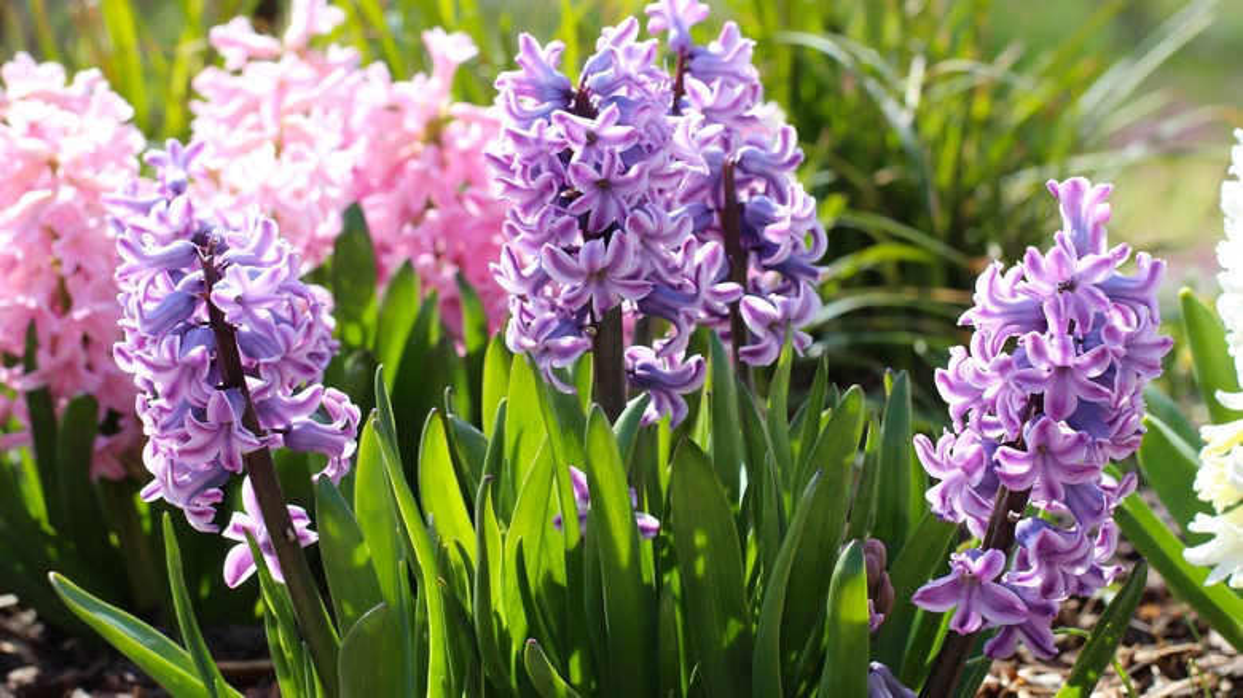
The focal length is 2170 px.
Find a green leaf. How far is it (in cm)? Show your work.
Location: (815, 537)
Edge pixels: (783, 684), (853, 388)
Apparent span = √((853 − 783)² + (684 − 388)²) = 304 px
Real span ≈ 9.0 cm
Distance from the camera = focal length × real span / apparent span = 2170 × 9.0 / 304 = 64.2 cm
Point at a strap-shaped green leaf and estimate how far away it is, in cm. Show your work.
Location: (894, 470)
Edge pixels: (891, 668), (897, 375)
Apparent span = √((897 − 891)² + (668 − 375)²) = 293 px
Real span ≈ 9.3 cm
Distance from the camera = focal length × real span / apparent span = 2170 × 9.3 / 293 = 68.9 cm
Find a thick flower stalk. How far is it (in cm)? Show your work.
Location: (228, 370)
Edge pixels: (161, 150), (329, 690)
Apparent span = √((329 − 161)² + (690 − 150)²) = 566 px
Real span ≈ 15.6 cm
Distance from the camera = focal length × real span / apparent span = 2170 × 15.6 / 566 = 59.8 cm
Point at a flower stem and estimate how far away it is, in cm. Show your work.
Location: (735, 270)
Edge pixels: (729, 160), (748, 389)
Apparent span = √((748 − 729)² + (389 − 160)²) = 230 px
Real span ≈ 7.2 cm
Distance from the camera = focal length × real span / apparent span = 2170 × 7.2 / 230 = 67.9 cm
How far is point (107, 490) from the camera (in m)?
0.89
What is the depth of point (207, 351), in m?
0.59
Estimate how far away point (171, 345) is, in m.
0.58
